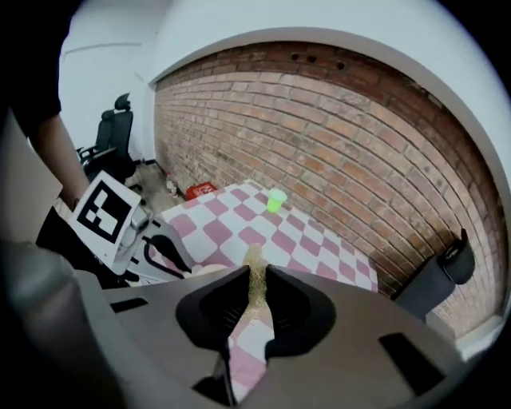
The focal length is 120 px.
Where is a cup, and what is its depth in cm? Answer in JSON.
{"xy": [277, 196], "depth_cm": 46.8}
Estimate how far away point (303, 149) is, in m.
0.460
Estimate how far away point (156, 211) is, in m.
1.205
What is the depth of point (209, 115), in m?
0.683
